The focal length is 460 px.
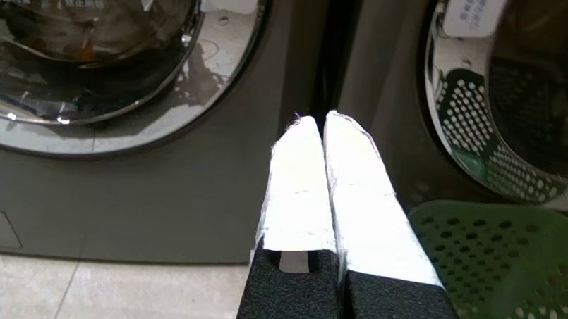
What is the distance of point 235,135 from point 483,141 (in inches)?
12.61

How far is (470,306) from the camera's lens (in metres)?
0.778

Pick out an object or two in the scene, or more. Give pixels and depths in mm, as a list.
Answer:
- basket (508, 274): 709 mm

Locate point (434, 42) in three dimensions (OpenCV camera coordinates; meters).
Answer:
(0.158, -0.125, 0.479)

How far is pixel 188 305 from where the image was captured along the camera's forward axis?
0.800 metres

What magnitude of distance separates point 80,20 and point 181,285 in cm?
50.5

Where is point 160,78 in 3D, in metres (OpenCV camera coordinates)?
(-0.151, -0.098, 0.545)

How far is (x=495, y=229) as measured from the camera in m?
0.651

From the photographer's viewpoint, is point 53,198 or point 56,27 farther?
point 53,198

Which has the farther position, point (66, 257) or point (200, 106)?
point (66, 257)

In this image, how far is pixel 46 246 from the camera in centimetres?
79.3

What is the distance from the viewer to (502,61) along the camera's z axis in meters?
0.495

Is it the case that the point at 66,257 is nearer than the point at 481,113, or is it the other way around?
the point at 481,113

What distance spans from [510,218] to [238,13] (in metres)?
0.465

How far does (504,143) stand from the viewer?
567mm

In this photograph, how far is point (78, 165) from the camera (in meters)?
0.644

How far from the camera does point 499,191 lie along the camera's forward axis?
0.621 metres

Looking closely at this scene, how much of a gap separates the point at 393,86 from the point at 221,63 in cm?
20.2
